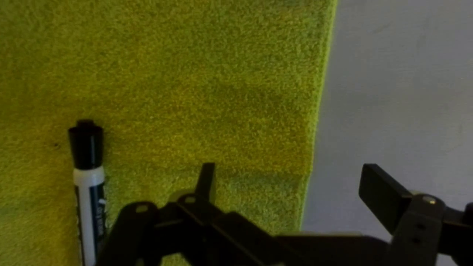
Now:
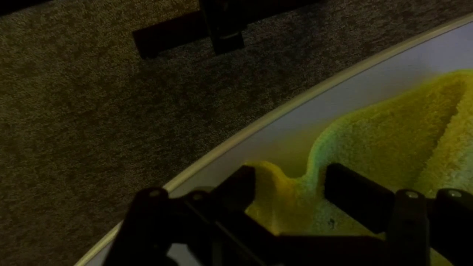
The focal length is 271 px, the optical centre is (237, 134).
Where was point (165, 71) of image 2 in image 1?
out of view
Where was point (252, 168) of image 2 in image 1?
moved
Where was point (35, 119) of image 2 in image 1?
out of view
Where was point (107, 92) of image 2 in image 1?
out of view
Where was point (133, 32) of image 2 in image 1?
out of view
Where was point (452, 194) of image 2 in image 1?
on the gripper
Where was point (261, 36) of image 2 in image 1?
out of view
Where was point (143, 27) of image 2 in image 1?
out of view
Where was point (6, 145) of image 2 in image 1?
out of view
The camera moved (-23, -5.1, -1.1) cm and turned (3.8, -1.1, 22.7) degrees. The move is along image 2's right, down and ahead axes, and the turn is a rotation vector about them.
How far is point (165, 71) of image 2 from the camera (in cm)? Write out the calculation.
Match in image 1: out of view, so can't triangulate
Estimated depth ~ 85.3 cm
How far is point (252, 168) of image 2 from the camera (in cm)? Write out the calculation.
Match in image 1: it moved, so can't triangulate
Estimated depth ~ 15.2 cm
